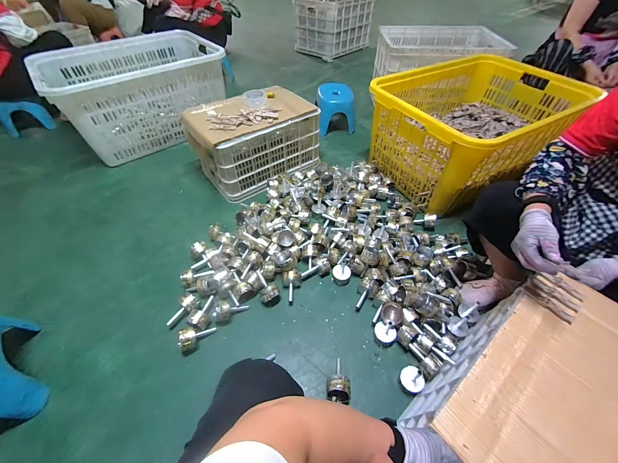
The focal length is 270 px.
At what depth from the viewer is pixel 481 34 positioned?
1963 mm

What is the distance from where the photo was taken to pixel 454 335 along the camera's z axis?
82.6cm

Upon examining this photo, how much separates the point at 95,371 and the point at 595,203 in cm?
149.4

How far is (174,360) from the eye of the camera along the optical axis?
79.6 centimetres

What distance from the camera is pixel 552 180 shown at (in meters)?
0.63

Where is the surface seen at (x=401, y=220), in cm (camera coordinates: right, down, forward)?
(40.1, -4.7, 114.3)

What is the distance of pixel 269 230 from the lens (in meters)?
1.03

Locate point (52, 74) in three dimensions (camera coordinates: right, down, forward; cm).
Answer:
(-140.3, -86.1, 145.1)

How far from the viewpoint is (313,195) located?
1.20 meters

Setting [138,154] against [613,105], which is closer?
[613,105]

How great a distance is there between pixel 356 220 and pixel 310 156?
45.3 centimetres

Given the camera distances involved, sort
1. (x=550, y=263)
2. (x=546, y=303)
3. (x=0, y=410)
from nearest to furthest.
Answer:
(x=550, y=263) → (x=546, y=303) → (x=0, y=410)

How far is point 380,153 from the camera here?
1336 millimetres

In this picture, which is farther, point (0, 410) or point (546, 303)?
point (0, 410)

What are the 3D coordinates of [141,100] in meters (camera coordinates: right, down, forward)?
(-0.855, -0.671, 1.353)

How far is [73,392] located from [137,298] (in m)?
0.29

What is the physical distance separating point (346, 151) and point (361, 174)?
15.55 inches

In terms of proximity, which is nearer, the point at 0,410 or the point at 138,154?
the point at 0,410

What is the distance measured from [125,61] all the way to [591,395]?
2.43m

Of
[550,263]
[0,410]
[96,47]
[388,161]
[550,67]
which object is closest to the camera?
[550,263]

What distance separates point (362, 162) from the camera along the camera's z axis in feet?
4.65

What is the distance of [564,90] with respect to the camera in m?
1.31

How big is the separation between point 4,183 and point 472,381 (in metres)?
2.06
